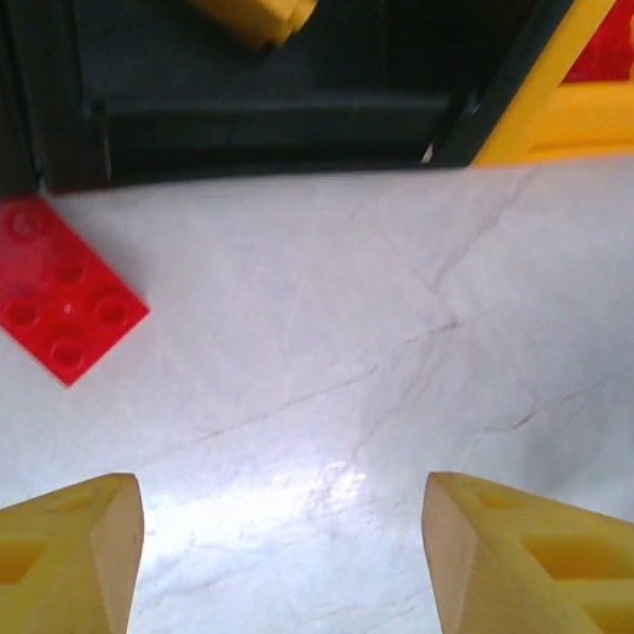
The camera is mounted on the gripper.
Would panning the wrist camera slightly left bring the yellow-orange bin seen at (631, 108) nearer the image centre? -> no
When listing objects in order starting from the image's left edge, does the flat red lego seen at (41, 288) come after or before the gripper? -> before
Were the photo reflected across its vertical midline, where would the flat red lego seen at (41, 288) end up, right or left? -> right
